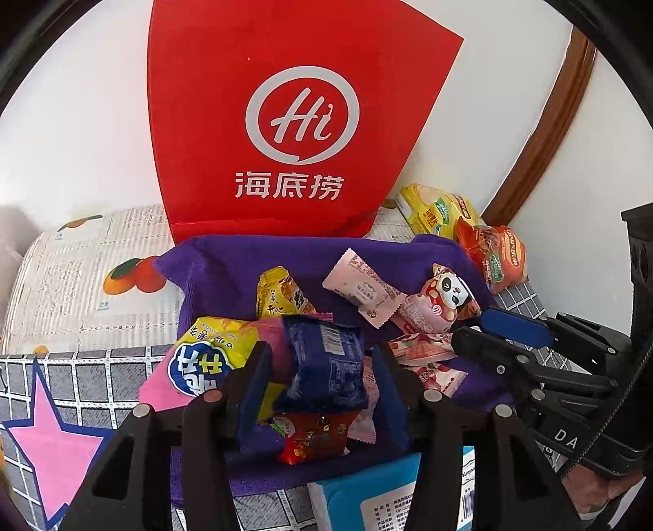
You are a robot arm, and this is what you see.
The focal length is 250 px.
Relative to the camera, the surface at <278, 173> sits at a depth of 191 millimetres.
In camera coordinates, the surface at <488, 295> has a depth of 272 millimetres.
From the viewpoint of this photo, the surface at <471, 271> is 288 millimetres away.
Relative to the camera, the surface at <295, 359> sits at a depth of 119 millimetres.
In this image, the depth of the surface at <358, 296> is roughly 239 millimetres.
In this image, the depth of the surface at <536, 284> is roughly 475 millimetres.
The surface at <310, 83> has a depth from the camera of 129 millimetres.
The surface at <536, 284> and the surface at <488, 295> are 398 millimetres apart.
